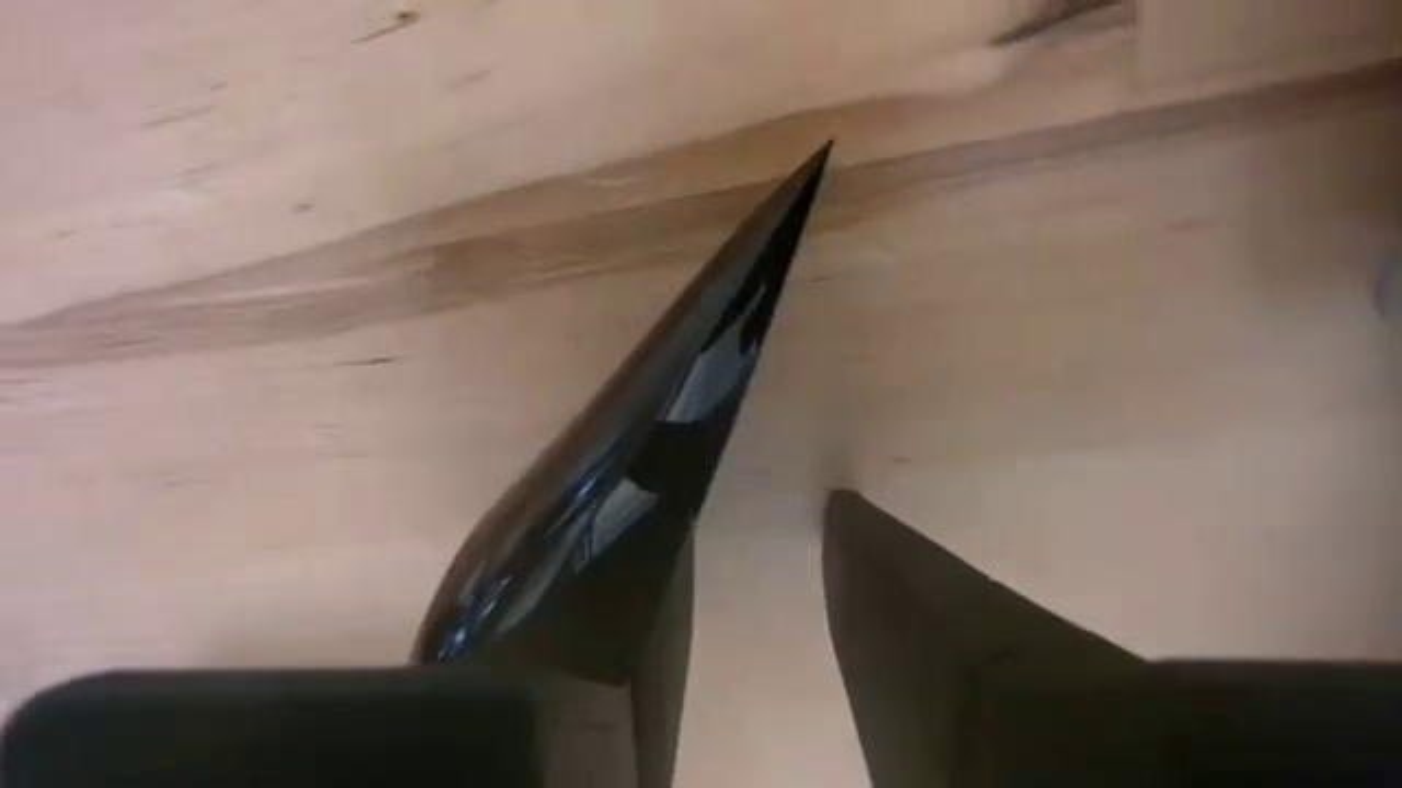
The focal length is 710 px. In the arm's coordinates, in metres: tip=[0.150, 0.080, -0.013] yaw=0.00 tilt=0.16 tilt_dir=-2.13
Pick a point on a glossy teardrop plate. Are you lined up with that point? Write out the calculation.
Glossy teardrop plate: at (636, 438)
Spot straight below the gripper: (764, 508)
Offset right in the picture ≈ -0.017 m
Offset up in the picture ≈ 0.024 m
Picture right, in the arm's axes = (cos(yaw), sin(yaw)) = (cos(0.00), sin(0.00)) = (1.000, 0.000)
Picture up, in the arm's axes = (-sin(yaw), cos(yaw)) = (0.000, 1.000)
Move = offset right * picture right + offset up * picture up = -0.017 * (1.000, 0.000) + 0.024 * (0.000, 1.000) = (-0.017, 0.024) m
Goal = tip + move = (0.150, 0.080) + (-0.017, 0.024) = (0.133, 0.104) m
Distance to move = sqrt((-0.017)^2 + 0.024^2) = 0.029 m
Lined up (within 0.02 m)? 0.029 >= 0.02, so no
